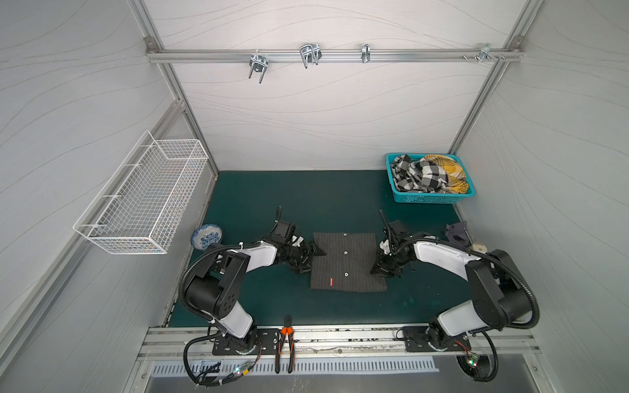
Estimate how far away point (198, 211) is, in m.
1.131
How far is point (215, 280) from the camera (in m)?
0.475
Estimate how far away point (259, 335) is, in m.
0.753
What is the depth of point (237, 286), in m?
0.475
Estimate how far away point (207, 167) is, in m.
1.218
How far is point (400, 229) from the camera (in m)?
0.764
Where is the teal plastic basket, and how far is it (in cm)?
(399, 197), 107.0 cm
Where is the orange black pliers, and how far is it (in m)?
(287, 329), 0.765 m
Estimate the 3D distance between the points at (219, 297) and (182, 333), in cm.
48.8
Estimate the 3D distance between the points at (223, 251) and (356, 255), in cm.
54.2
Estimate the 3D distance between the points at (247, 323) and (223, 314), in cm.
21.4
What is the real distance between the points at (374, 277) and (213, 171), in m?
0.941
